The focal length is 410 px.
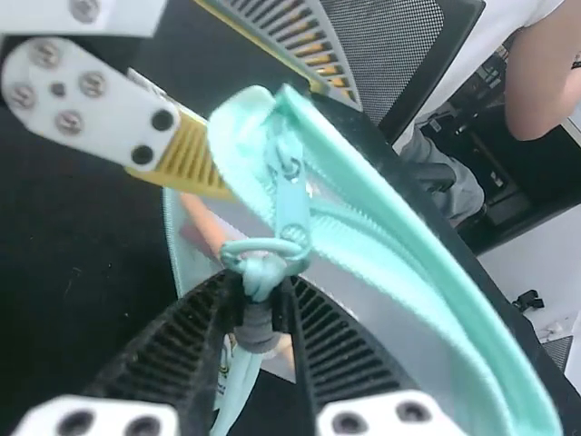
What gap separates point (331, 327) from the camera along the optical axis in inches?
3.94

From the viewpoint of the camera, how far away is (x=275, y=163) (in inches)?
5.28

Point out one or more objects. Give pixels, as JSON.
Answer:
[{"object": "zip cord", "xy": [259, 273]}]

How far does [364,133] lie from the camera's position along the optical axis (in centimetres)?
45.1

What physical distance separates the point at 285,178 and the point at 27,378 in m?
0.179

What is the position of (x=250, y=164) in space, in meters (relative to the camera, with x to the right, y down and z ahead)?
(-0.015, -0.017, 0.133)

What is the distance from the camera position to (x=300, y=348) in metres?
0.095

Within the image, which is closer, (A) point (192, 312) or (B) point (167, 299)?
(A) point (192, 312)

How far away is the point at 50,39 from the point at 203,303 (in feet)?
0.229

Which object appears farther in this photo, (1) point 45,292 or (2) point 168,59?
(2) point 168,59

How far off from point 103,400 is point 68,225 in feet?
0.667

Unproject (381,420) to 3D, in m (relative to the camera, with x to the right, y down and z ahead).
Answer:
(0.015, 0.037, 0.076)

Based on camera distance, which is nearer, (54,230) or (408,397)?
(408,397)

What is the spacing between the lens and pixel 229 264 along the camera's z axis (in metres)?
0.124

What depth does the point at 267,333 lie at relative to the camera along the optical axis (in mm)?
131

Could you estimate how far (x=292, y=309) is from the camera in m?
0.109

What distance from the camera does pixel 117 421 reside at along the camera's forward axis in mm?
71

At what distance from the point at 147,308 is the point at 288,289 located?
16.4cm
